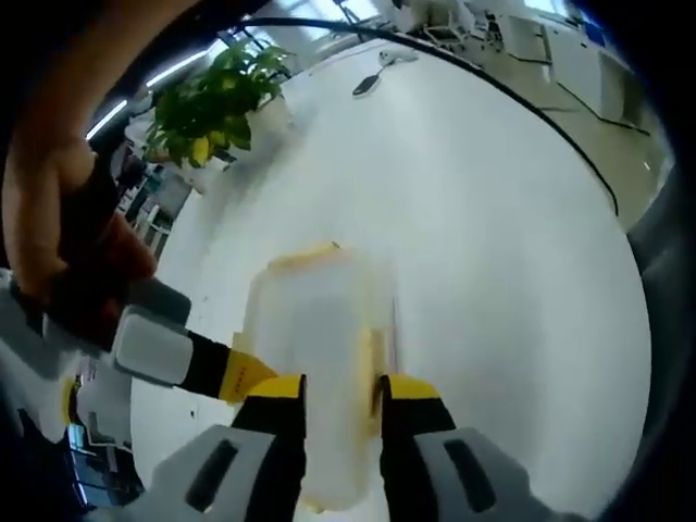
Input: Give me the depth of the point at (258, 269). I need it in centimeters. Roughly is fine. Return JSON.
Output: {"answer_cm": 31}
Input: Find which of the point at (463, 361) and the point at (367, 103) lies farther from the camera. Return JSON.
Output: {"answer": "point at (367, 103)"}
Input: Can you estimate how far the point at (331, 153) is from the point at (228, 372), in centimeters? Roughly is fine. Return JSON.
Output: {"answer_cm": 36}
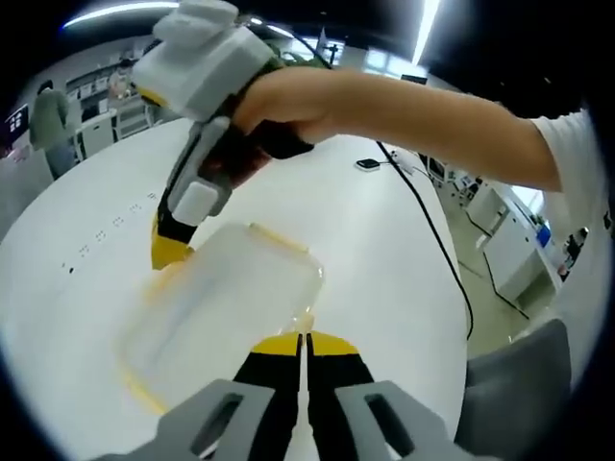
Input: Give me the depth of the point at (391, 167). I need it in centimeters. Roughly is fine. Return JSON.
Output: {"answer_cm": 67}
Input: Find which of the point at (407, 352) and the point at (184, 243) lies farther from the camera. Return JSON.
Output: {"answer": "point at (407, 352)"}
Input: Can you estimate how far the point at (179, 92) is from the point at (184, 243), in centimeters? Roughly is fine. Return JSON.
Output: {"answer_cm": 9}
